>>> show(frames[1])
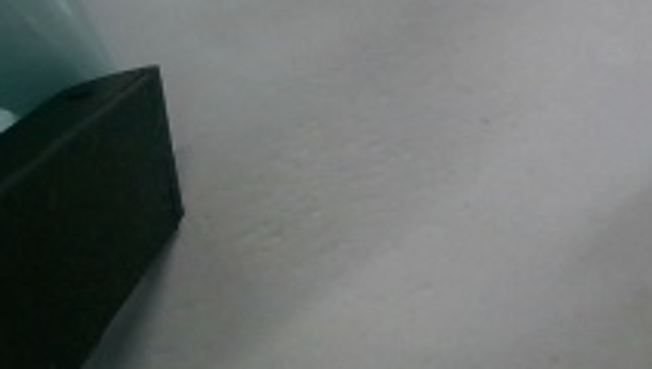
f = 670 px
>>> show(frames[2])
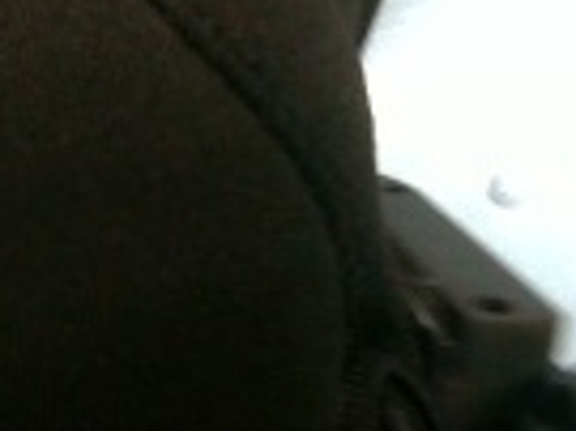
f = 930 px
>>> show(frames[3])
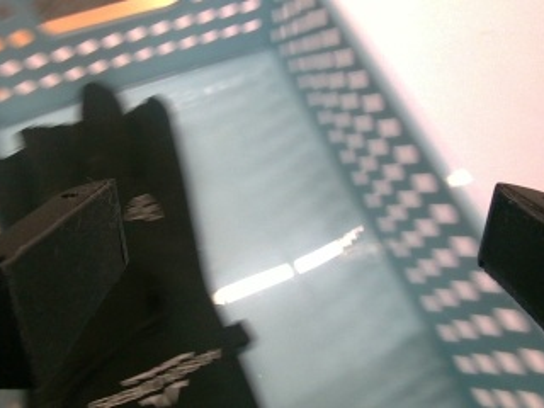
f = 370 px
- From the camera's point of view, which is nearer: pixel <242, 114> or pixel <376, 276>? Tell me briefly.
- pixel <376, 276>
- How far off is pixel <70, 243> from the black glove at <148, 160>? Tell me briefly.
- Looks like 5.3 in.
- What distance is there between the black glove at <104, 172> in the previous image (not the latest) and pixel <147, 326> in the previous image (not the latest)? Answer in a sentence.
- I get 0.5 in.
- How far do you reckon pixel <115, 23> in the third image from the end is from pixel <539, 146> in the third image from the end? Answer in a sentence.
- I get 2.8 in.
